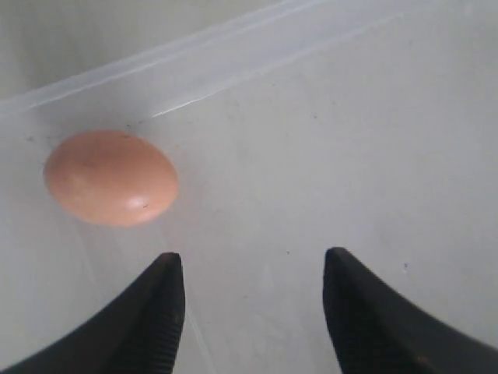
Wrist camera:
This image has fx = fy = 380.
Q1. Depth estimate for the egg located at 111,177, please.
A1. approx. 15.7 cm

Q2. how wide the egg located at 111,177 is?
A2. approx. 5.6 cm

